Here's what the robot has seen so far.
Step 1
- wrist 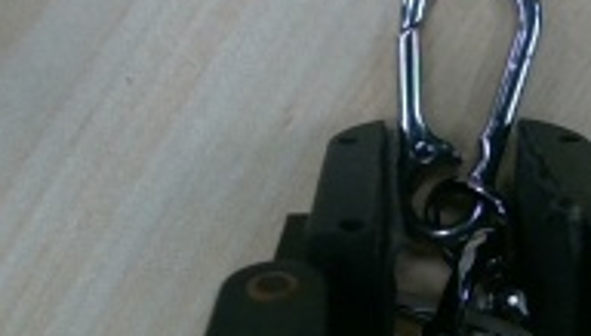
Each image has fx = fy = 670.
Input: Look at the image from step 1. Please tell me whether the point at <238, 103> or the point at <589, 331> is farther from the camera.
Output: The point at <238, 103>
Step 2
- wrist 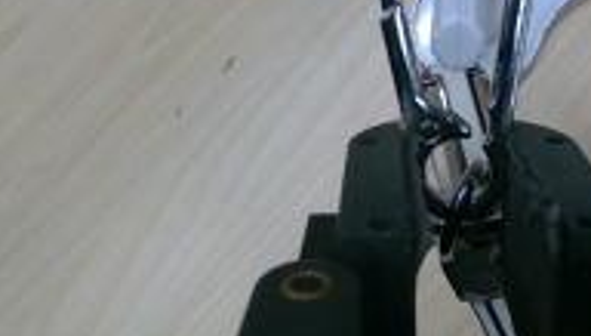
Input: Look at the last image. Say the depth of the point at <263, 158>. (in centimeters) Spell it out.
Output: Thirty-two centimetres
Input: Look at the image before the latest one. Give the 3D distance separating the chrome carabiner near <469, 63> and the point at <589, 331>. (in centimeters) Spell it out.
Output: Five centimetres
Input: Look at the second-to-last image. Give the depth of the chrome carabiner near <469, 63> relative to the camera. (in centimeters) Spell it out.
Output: Eleven centimetres
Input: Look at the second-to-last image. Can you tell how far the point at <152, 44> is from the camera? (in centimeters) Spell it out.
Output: Eleven centimetres
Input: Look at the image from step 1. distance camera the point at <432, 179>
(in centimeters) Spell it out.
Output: Nine centimetres
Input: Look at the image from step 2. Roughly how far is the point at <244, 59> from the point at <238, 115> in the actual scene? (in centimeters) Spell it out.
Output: Three centimetres
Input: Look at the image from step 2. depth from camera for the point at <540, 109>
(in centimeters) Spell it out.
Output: Twenty-nine centimetres
